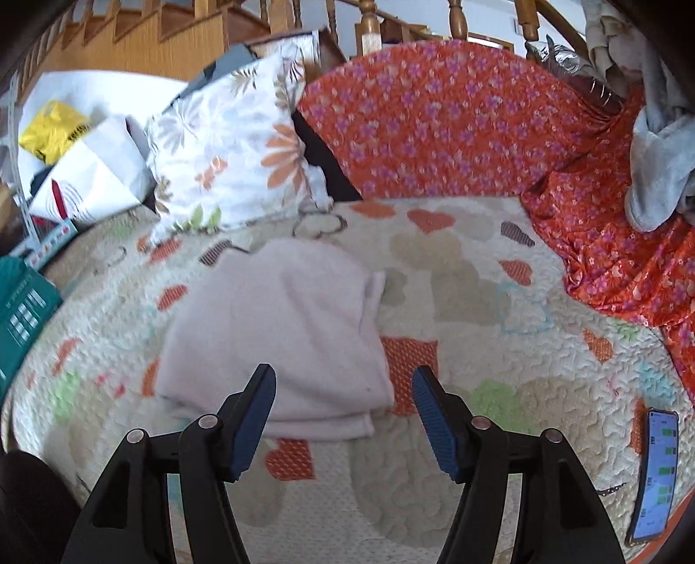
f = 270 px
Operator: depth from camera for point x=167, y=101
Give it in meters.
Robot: 0.517
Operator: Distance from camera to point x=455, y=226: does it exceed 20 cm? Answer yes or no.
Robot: yes
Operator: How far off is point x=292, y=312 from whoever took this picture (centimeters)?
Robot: 23.8
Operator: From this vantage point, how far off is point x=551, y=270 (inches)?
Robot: 13.2
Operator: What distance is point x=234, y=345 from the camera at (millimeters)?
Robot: 222
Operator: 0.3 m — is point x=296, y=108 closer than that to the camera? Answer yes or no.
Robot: no
